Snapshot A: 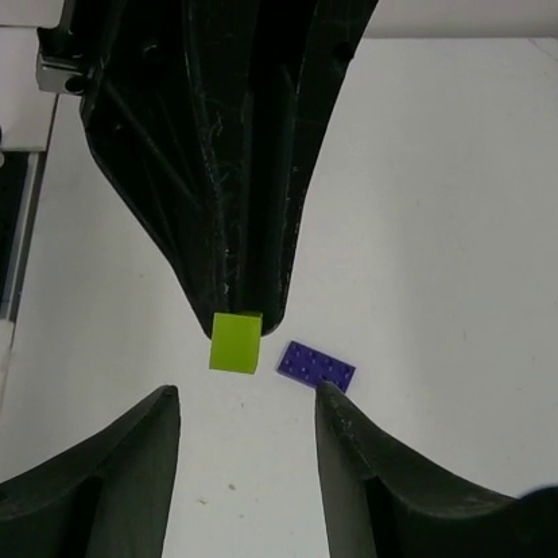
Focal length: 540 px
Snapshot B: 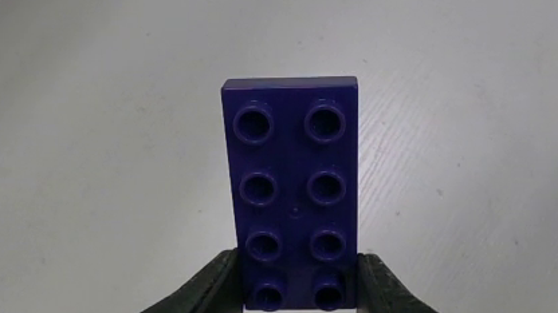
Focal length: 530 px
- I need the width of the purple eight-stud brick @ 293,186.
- 3.0 cm
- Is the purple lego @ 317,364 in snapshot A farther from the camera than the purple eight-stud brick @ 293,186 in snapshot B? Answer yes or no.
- yes
